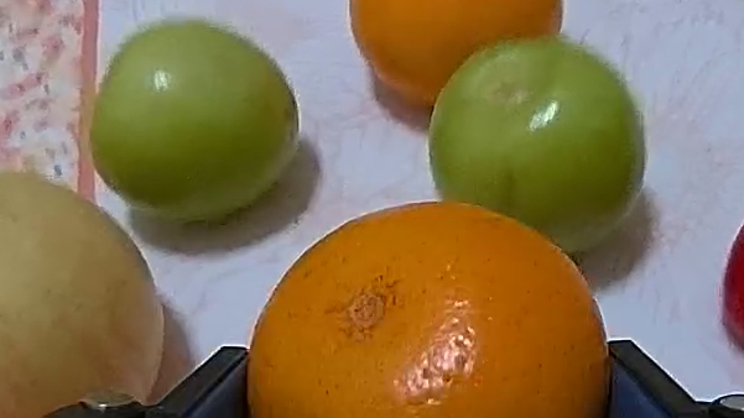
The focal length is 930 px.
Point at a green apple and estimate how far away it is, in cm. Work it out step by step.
Position in the image: (536, 130)
Edges: (442, 90), (642, 178)
Apparent size = √((642 - 442)² + (178 - 90)²) = 219 px
Actual size ≈ 5.2 cm
Depth = focal length × actual size / apparent size = 930 × 5.2 / 219 = 22.1 cm
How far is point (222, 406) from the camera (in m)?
0.127
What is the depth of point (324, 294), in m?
0.136
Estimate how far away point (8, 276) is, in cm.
17.3
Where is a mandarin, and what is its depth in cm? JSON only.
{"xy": [432, 354], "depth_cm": 12.6}
